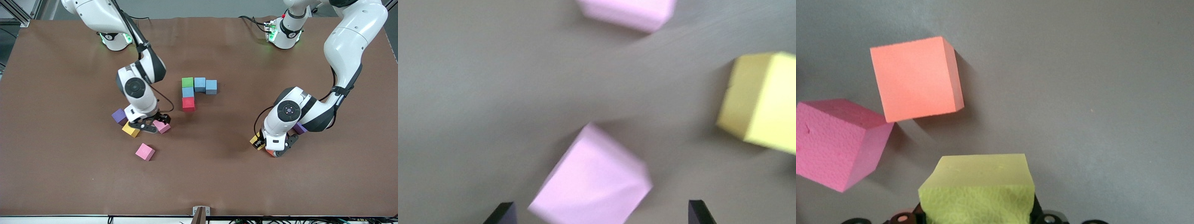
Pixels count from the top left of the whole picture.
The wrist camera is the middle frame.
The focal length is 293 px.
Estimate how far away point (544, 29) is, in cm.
24.7
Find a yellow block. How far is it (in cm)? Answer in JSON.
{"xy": [785, 106], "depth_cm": 19.6}
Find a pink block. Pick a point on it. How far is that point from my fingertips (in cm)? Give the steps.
Where the fingertips would meet: at (603, 206), depth ≈ 16.4 cm
Pink block: at (589, 197), depth ≈ 20.3 cm
Ahead = object depth − fingertip depth = 20.3 − 16.4 = 3.9 cm
Right of the fingertips ≈ -1.2 cm
Down from the fingertips ≈ 0.8 cm
Total distance = √(ahead² + right² + down²) = √(3.9² + (-1.2)² + 0.8²) = 4.2 cm
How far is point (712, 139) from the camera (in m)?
0.258
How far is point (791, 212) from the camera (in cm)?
26.7
